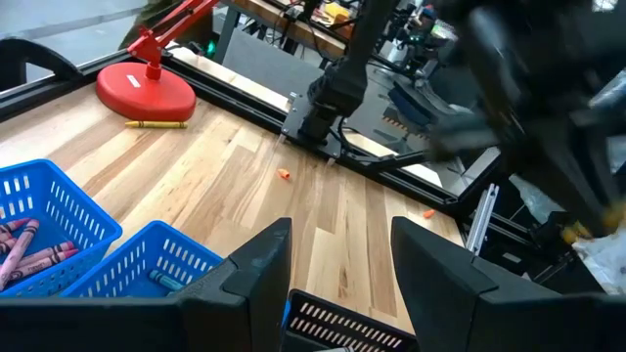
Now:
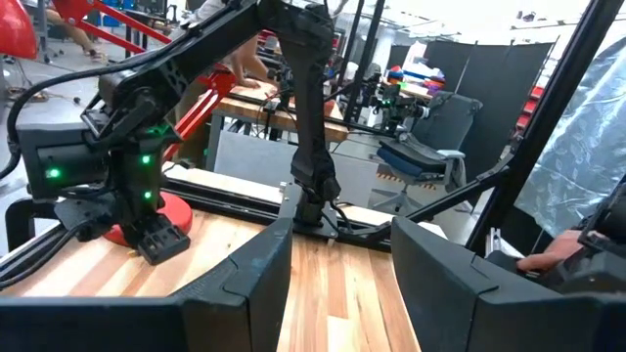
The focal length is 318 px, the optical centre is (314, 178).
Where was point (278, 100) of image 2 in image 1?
[301, 8]
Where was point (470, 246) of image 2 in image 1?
[463, 199]
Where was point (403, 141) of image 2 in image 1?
[418, 87]
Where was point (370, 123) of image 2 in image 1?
[391, 58]
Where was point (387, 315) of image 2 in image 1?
[372, 240]
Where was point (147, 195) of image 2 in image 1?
moved
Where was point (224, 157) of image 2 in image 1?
[233, 58]
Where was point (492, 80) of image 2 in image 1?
hidden
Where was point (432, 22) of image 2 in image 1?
out of view
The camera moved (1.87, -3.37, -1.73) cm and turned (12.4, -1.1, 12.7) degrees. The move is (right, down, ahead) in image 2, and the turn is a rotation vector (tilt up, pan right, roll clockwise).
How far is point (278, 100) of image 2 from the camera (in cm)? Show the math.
In image 1: (301, 8)
Lens distortion: small
Without the rotation = (301, 8) rotated by (-12.4, 1.1, -12.7) degrees = (281, 94)
Parallax in y = 94 - 100 = -6 px, too small to triangulate
Depth by eye: about 175.3 cm
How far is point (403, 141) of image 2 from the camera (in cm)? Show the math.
In image 1: (418, 87)
Lens distortion: small
Without the rotation = (418, 87) rotated by (-12.4, 1.1, -12.7) degrees = (406, 137)
Parallax in y = 137 - 141 = -4 px, too small to triangulate
Depth by eye: about 280.6 cm
